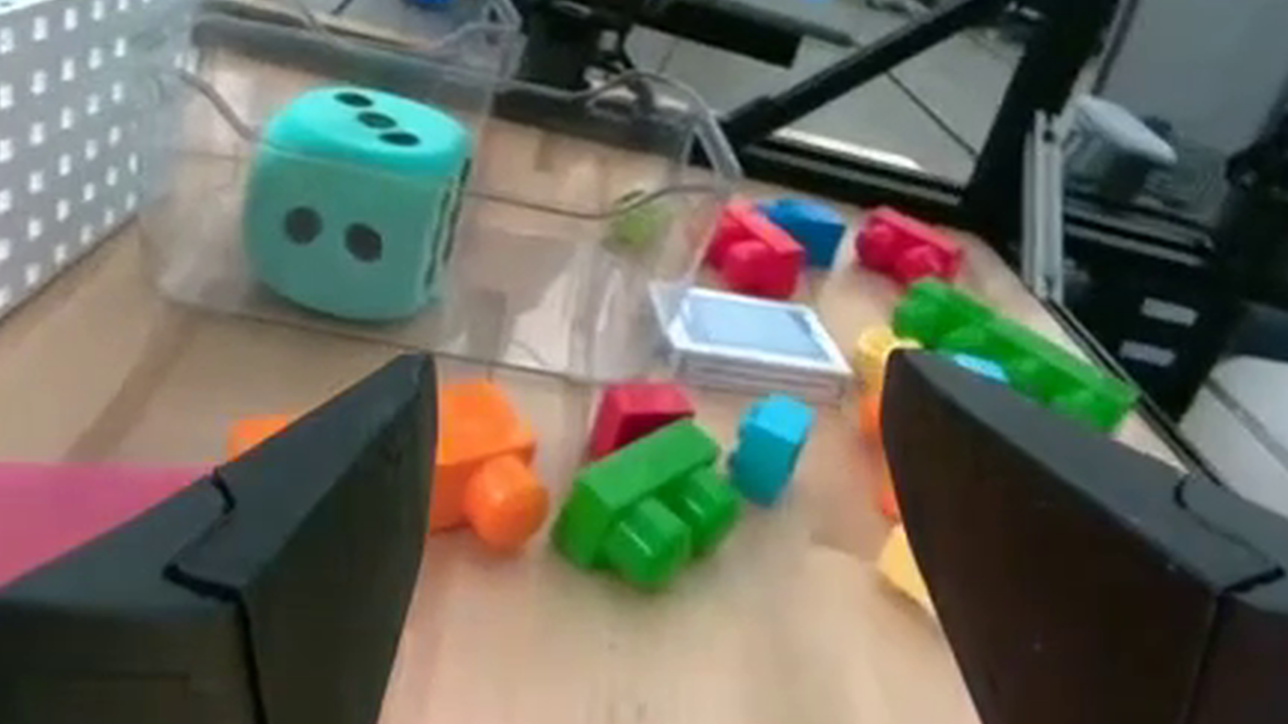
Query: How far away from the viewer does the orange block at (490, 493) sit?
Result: around 315 millimeters
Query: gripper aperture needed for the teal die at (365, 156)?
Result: around 84 millimeters
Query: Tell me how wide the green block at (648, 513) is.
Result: around 44 millimeters
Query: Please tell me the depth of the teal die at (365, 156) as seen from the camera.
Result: around 398 millimeters
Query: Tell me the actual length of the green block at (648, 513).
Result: around 62 millimeters
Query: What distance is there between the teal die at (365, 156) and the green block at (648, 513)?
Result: around 184 millimeters
